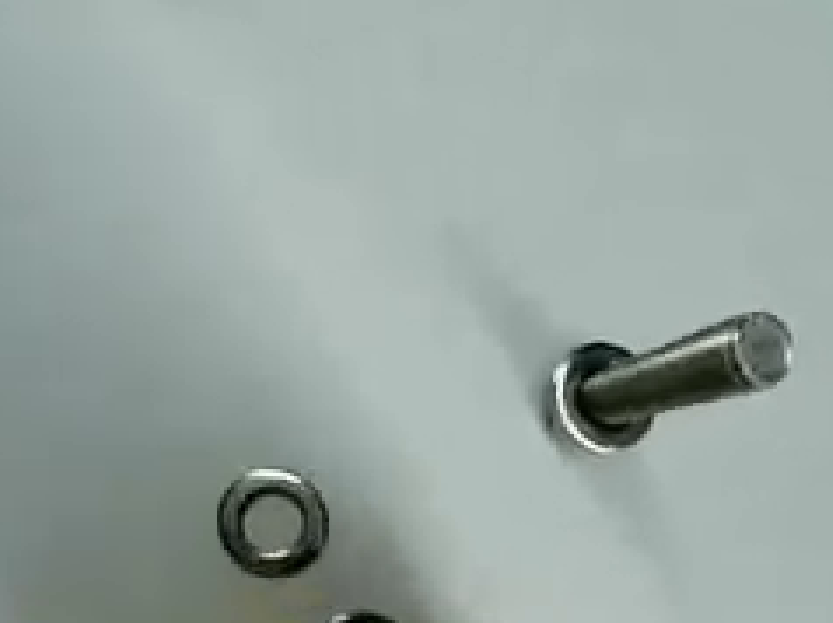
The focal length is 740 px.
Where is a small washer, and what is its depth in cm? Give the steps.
Position in the image: (260, 484)
Edges: (218, 523), (327, 523)
Size in the image = 327 - 218 = 109 px
True size ≈ 1.9 cm
Depth = focal length × true size / size in the image = 740 × 1.9 / 109 = 12.9 cm
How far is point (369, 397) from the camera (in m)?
0.131
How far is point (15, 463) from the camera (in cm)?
12.7
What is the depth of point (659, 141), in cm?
14.3
